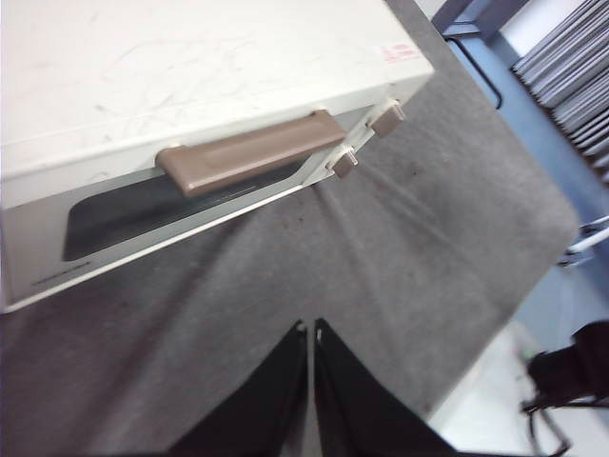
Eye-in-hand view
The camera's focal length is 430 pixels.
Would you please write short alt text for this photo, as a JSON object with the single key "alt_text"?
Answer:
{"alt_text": "A white oven-like box with a brown handle and two brown knobs on a grey surface, seen from above."}
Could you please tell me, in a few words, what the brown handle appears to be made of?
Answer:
Probably smooth plastic
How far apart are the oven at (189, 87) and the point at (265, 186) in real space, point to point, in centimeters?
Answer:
Somewhere around 18.6 cm.
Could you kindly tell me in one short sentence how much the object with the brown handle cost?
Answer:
I can't tell its price from the photo.
